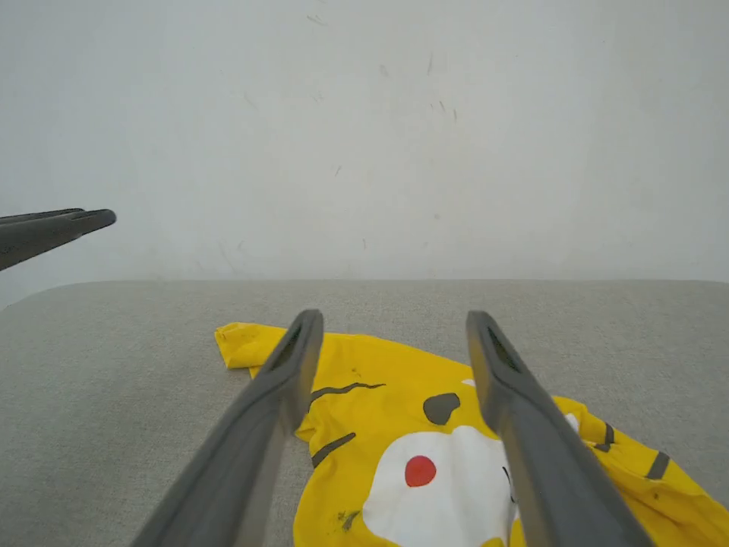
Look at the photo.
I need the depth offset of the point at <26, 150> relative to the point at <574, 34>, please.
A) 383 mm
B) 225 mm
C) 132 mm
B
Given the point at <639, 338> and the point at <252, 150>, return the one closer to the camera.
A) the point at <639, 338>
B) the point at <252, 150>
A
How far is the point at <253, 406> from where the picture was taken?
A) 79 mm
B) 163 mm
A
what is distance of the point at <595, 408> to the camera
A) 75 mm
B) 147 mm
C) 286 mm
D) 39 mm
C
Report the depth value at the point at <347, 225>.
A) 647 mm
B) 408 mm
A
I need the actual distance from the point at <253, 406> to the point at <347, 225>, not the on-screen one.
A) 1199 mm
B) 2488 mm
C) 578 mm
C
